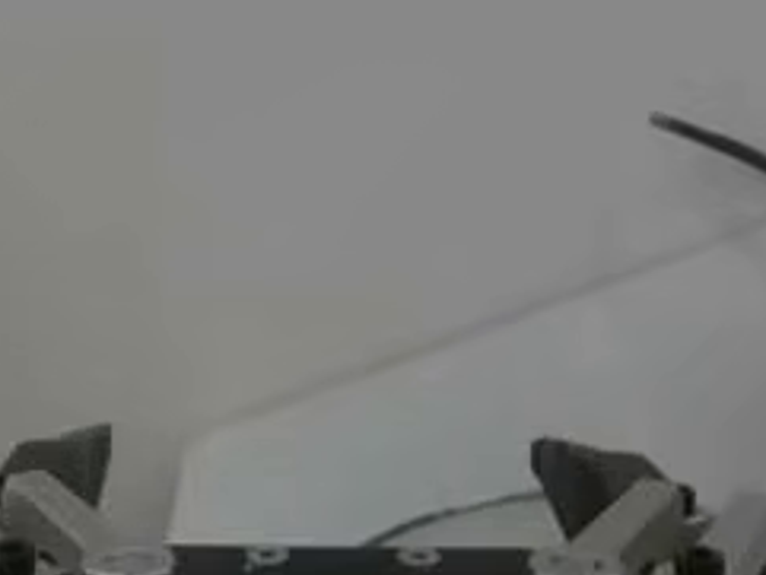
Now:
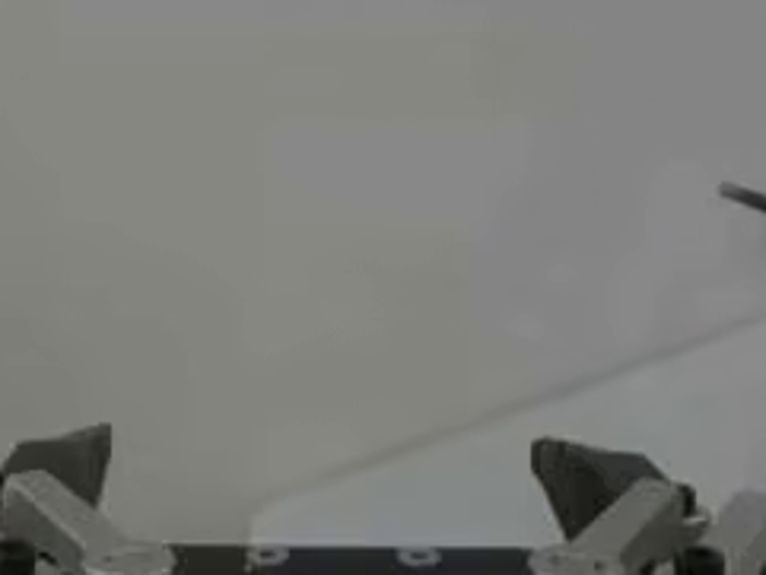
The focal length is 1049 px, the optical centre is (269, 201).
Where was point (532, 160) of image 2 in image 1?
[465, 89]
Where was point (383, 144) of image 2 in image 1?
[315, 71]
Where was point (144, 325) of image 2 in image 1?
[74, 254]
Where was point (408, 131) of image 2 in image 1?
[341, 59]
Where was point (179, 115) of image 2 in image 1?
[108, 40]
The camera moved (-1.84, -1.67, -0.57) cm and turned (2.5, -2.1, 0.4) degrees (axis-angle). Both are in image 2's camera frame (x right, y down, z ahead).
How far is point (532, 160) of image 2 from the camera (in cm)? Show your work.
In image 1: (465, 89)
Lens distortion: small
Without the rotation = (465, 89) rotated by (-2.5, 2.1, -0.4) degrees = (504, 133)
Disparity in x = 504 - 532 = -28 px
Pixels from centre = 504 - 269 = 235 px
Depth = (focal length · move right - pixels from centre · move ahead) / disparity = (1049 · (-1.84) - 235 · (-0.57)) / (-28) = (-1930.16 - (-133.95)) / (-28) = -1796.21 / (-28) = 64.2 cm
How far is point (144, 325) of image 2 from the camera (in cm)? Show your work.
In image 1: (74, 254)
Lens distortion: small
Without the rotation = (74, 254) rotated by (-2.5, 2.1, -0.4) degrees = (114, 301)
Disparity in x = 114 - 144 = -30 px
Pixels from centre = 114 - 269 = -155 px
Depth = (focal length · move right - pixels from centre · move ahead) / disparity = (1049 · (-1.84) - (-155) · (-0.57)) / (-30) = (-1930.16 - 88.35) / (-30) = -2018.51 / (-30) = 67.3 cm
